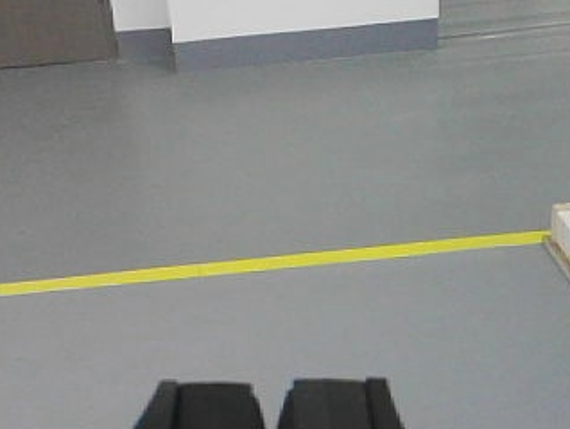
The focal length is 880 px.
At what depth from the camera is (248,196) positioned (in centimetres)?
221.4

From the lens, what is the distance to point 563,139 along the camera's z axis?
93.89 inches

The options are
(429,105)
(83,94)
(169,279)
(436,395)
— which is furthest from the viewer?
(83,94)

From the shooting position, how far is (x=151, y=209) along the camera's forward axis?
7.203 ft

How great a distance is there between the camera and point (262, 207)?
215.6cm

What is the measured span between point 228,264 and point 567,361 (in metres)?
0.737

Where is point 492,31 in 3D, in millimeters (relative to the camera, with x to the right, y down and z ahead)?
(746, -661, 3217)

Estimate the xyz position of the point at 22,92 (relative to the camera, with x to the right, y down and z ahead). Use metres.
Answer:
(-0.922, -0.429, 3.107)

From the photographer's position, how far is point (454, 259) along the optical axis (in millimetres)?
1866

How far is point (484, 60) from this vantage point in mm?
2989

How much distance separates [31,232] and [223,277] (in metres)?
0.556

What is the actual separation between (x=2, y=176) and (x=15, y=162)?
8.7cm

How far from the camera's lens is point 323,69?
3046 mm

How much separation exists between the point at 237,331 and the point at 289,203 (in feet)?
1.793

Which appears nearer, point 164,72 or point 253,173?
point 253,173

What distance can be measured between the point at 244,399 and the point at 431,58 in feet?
9.857

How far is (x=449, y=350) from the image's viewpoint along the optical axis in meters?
1.584

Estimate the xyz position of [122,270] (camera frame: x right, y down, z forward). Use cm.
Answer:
(-35.6, 12.1, 193.6)

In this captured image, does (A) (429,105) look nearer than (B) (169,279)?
No

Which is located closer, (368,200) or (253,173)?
(368,200)

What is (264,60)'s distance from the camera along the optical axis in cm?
315.4

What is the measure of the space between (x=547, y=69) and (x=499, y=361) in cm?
158.3

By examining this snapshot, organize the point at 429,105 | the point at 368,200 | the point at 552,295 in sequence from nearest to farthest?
1. the point at 552,295
2. the point at 368,200
3. the point at 429,105
